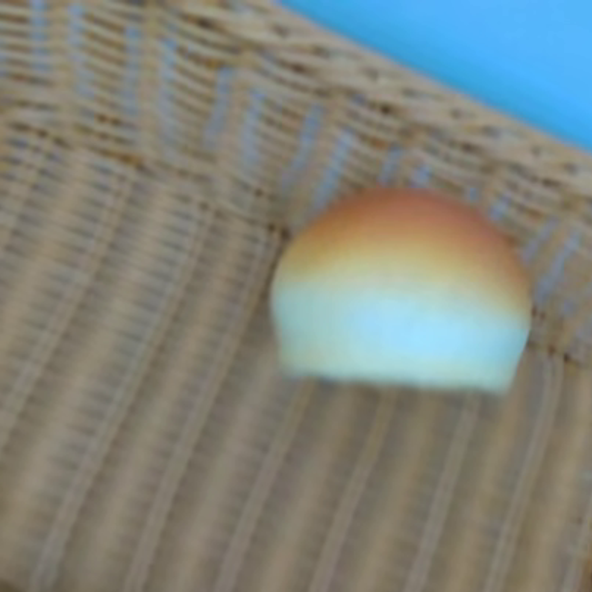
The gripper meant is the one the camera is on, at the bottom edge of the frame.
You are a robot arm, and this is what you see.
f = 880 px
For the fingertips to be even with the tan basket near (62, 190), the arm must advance 17.6 cm.
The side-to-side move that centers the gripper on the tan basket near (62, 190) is 7.2 cm to the left.
